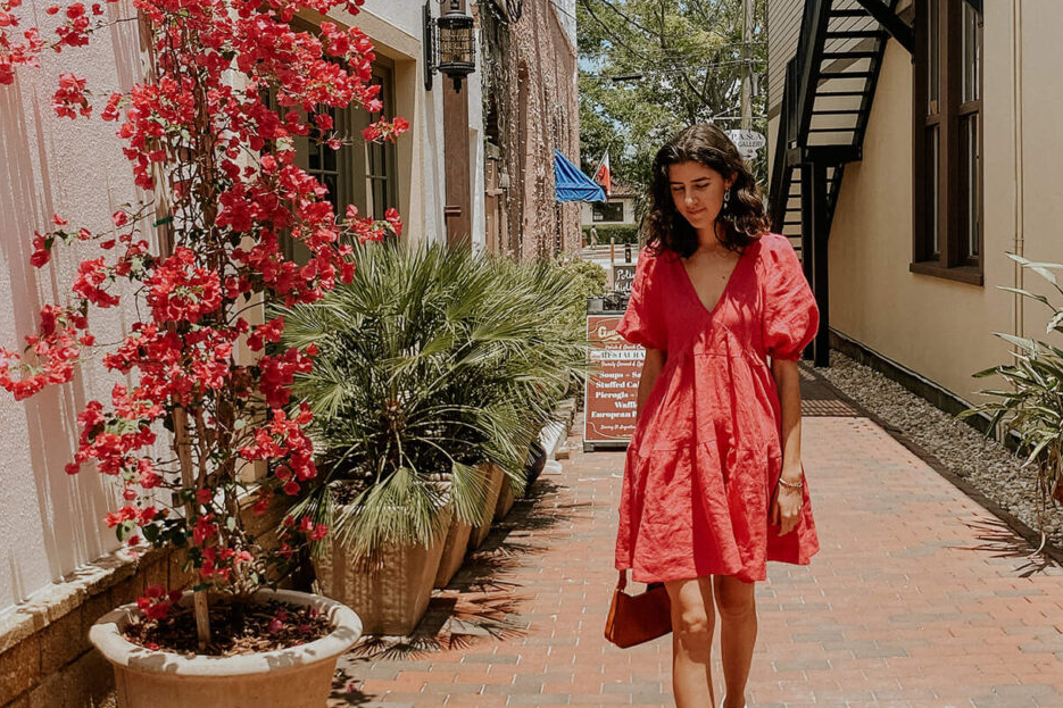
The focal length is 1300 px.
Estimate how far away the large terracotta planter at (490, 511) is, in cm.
594.9
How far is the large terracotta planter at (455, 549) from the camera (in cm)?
550.0
